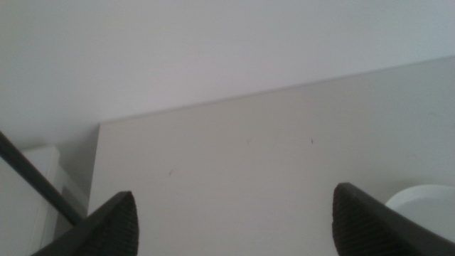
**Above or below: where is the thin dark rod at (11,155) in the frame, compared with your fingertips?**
above

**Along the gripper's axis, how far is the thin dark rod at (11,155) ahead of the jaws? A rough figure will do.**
9 inches

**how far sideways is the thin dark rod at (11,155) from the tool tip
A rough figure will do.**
left 10 inches

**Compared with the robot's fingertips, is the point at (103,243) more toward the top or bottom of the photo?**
bottom

